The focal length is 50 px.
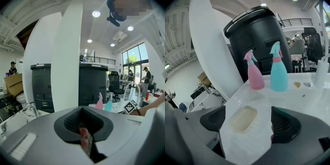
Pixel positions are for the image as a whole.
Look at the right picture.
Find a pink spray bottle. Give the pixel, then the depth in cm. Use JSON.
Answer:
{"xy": [254, 73], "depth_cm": 23.3}

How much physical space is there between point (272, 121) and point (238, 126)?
124mm

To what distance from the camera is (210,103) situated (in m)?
0.40

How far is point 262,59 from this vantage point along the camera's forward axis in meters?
0.37

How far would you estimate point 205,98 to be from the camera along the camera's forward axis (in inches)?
14.59

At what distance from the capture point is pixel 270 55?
334mm

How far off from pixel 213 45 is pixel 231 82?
1.156 ft

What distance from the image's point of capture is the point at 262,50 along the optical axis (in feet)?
1.09

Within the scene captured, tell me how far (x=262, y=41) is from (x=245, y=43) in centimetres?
14.1

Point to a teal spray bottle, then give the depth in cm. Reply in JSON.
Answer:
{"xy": [279, 69], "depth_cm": 15.8}

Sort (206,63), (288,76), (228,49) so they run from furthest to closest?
1. (228,49)
2. (206,63)
3. (288,76)

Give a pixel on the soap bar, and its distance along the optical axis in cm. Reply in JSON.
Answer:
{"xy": [243, 118], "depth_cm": 15.1}

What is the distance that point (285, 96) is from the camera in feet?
0.55

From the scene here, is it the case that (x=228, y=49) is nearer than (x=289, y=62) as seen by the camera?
No

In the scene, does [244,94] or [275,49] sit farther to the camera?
[244,94]

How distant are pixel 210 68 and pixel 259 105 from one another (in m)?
0.39

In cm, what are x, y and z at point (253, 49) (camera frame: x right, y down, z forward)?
(5.1, -27.0, 35.7)

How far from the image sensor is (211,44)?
277 mm

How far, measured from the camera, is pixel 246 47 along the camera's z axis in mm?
372

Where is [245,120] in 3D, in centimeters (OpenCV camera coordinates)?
(-0.7, 13.0, 14.3)
